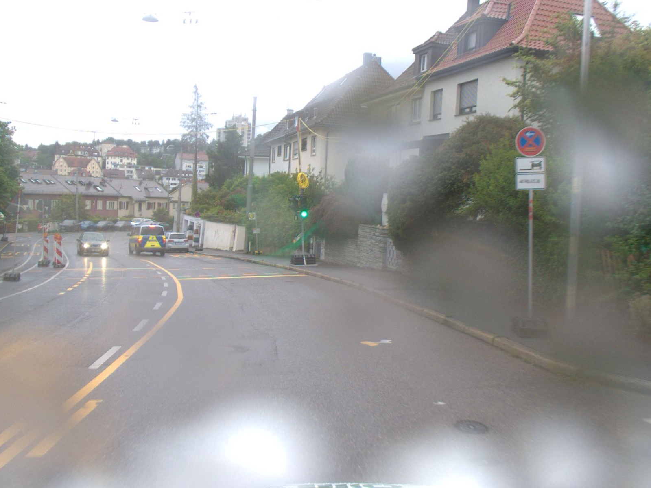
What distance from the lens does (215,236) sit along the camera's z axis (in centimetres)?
5346

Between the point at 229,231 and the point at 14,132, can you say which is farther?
the point at 14,132

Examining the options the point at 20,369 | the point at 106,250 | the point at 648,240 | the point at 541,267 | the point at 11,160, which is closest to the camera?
the point at 20,369

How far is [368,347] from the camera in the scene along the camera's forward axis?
9.14 metres

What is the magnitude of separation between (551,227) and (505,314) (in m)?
2.95

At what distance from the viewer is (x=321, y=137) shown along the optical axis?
158 ft

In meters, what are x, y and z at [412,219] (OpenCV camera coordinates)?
(2.63, -0.69, 19.86)

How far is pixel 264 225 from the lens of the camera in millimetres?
40350

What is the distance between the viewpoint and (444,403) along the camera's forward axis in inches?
243

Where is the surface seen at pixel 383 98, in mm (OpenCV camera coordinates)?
(3245, -7706, 36521)

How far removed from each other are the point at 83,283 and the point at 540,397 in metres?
18.1

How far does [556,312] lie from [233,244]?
38331 mm

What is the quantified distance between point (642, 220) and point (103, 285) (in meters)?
15.5

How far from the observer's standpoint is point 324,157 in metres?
48.3

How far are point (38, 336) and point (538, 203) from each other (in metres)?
9.79

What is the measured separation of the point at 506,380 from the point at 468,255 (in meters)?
10.7

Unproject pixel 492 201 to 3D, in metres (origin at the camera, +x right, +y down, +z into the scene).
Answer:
(4.02, -0.99, 15.90)

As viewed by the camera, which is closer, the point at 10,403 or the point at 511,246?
the point at 10,403

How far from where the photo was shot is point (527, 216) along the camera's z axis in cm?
1500

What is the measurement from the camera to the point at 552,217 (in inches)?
514

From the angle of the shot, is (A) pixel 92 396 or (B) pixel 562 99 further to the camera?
(B) pixel 562 99

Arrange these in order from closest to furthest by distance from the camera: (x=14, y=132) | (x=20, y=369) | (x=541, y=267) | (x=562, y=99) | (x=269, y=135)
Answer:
1. (x=20, y=369)
2. (x=541, y=267)
3. (x=562, y=99)
4. (x=14, y=132)
5. (x=269, y=135)

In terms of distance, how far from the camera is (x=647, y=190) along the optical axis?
10.6 m
